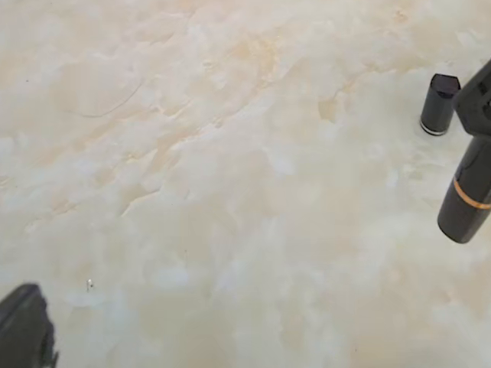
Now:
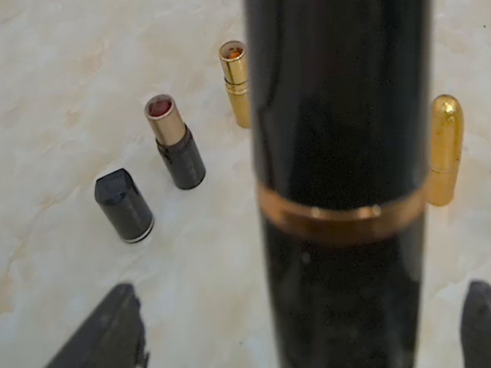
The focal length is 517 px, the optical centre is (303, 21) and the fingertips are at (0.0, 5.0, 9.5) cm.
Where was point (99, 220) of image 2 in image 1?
[410, 102]
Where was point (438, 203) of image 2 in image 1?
out of view
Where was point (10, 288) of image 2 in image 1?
[335, 107]
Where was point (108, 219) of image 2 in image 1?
[424, 105]
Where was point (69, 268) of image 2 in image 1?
[378, 120]
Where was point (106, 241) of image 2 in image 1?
[408, 120]
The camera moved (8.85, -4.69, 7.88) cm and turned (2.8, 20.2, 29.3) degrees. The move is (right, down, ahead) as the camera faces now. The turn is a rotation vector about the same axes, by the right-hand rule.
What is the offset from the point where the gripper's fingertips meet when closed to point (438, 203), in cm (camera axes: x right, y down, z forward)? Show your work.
In image 1: out of view, so can't triangulate
Estimated depth ≈ 28.4 cm
Right of the camera ≈ 7.4 cm
Down from the camera ≈ 9.4 cm
From the fingertips = (right, down, depth) - fingertips = (7.4, 9.4, 28.4) - (0.0, 5.0, 9.5) = (7.4, 4.4, 18.9) cm
Is that point where the fingertips would close? no
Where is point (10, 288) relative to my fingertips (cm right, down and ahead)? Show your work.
In image 1: (335, 107)
Lens distortion: small
Without the rotation = (335, 107) rotated by (-2.8, -20.2, -29.3) degrees = (203, 154)
Shift in x = 203 - 10 = 193 px
Pixels from centre = 203 - 303 = -100 px
Depth = (focal length * move right - pixels from centre * move ahead) / shift = (517 * 8.85 - (-100) * 7.88) / 193 = (4575.45 - (-788)) / 193 = 5363.45 / 193 = 27.8 cm
Right of the camera ≈ -15.8 cm
Down from the camera ≈ 13.5 cm
From the fingertips = (right, down, depth) - fingertips = (-15.8, 13.5, 27.8) - (0.0, 5.0, 9.5) = (-15.8, 8.5, 18.3) cm
Is that point where the fingertips would close? no
